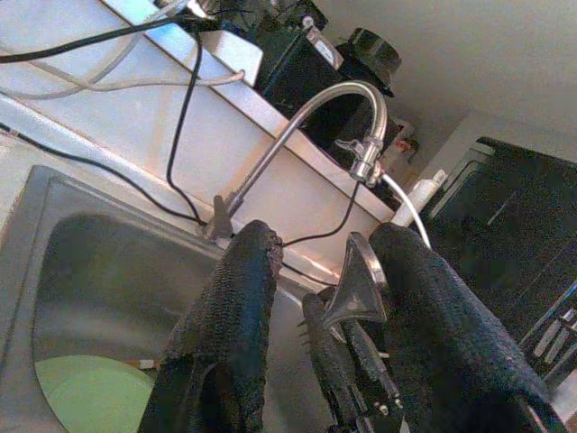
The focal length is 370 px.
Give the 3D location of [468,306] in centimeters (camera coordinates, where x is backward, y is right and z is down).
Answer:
(-6.5, 3.1, 1.6)

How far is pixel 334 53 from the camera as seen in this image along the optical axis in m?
0.726

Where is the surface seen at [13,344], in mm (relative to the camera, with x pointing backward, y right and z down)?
(-225, -174, 78)

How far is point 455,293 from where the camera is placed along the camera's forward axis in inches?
2.64

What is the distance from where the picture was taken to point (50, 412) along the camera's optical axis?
20.3cm

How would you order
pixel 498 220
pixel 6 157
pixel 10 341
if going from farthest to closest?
pixel 498 220 > pixel 6 157 > pixel 10 341

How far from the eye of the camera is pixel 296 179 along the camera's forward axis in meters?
0.695

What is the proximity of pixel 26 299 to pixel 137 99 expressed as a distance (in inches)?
13.06

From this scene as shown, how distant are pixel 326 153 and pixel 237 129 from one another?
16.3cm

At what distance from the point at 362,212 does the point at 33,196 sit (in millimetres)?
605

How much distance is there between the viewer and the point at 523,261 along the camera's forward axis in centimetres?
56.6

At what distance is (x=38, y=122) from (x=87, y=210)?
144 millimetres

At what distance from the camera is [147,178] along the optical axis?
55.6 cm

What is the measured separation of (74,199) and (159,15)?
246 millimetres

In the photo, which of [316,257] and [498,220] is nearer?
[498,220]

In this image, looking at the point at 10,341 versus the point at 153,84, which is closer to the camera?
the point at 10,341

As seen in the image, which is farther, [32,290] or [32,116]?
[32,116]

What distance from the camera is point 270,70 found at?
0.667 metres

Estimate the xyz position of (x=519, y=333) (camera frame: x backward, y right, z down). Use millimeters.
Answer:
(-543, 341, 172)

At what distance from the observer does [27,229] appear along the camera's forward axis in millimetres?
325

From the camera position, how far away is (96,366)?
1.505ft

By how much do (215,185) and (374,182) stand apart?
0.295 m

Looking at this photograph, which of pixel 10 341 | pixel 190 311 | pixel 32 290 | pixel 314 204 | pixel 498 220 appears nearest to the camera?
pixel 190 311
